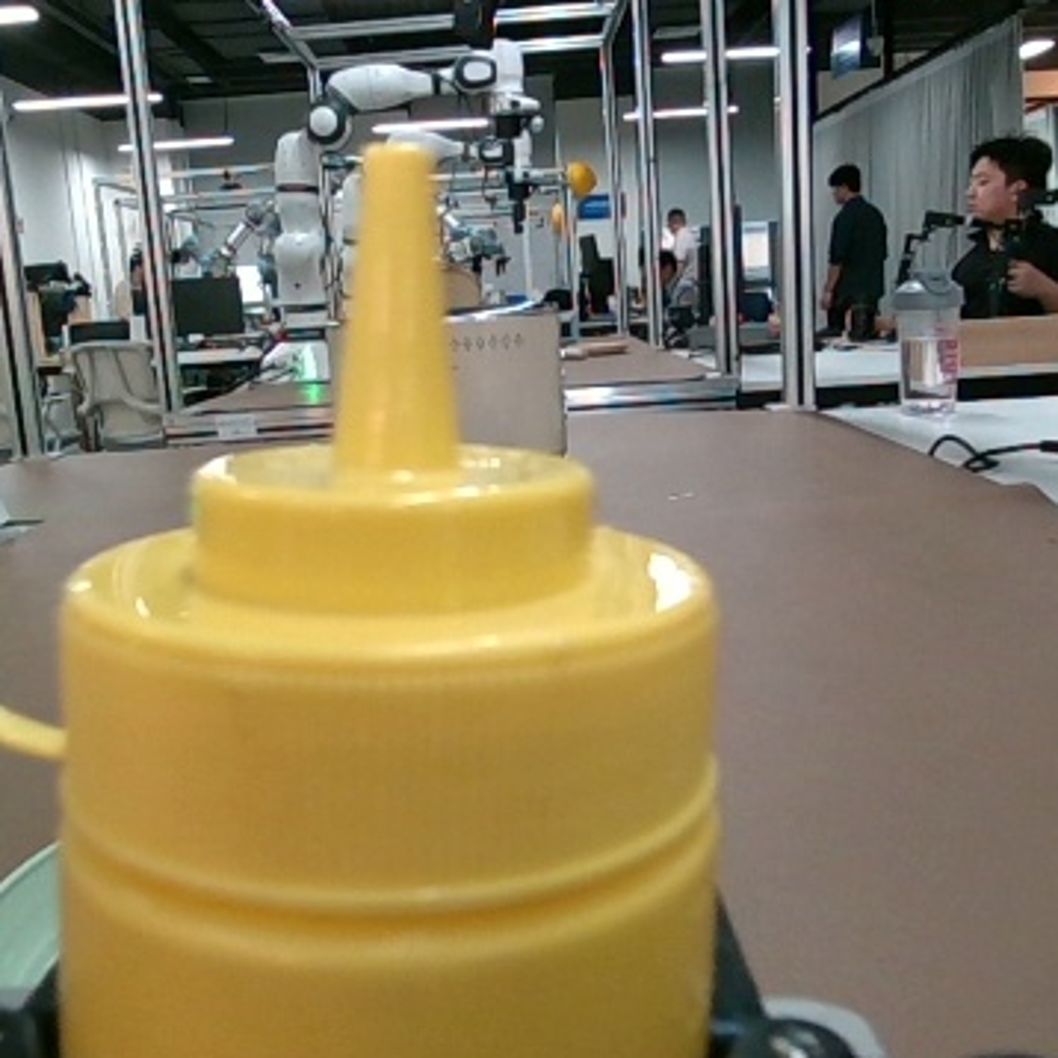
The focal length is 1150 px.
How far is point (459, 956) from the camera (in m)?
0.086
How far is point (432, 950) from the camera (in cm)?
8.6
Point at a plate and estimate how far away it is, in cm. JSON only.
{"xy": [7, 941], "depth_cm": 32.4}
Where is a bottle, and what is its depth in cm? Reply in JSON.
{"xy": [394, 831], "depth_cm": 8.5}
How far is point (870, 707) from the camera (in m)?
0.514
